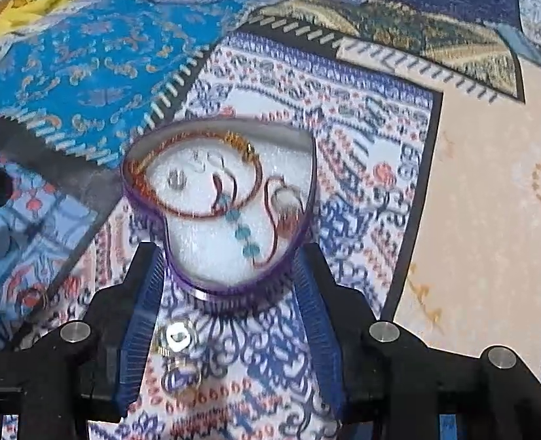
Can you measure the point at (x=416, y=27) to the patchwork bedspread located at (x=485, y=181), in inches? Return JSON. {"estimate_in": 6.6}
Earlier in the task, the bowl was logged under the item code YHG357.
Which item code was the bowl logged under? Item code YHG357.
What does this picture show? A white bowl with a purple rim, holding some jewelry-like pieces, sits on a patterned patchwork fabric between two dark gripper fingers, with a couple of small ring-like items lying nearby.
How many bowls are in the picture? Just one bowl.
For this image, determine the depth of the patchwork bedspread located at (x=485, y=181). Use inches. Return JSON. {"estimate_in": 9.2}
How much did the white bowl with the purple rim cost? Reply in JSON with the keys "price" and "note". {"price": null, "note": "The photo doesn't show what the bowl cost, so I can't tell."}
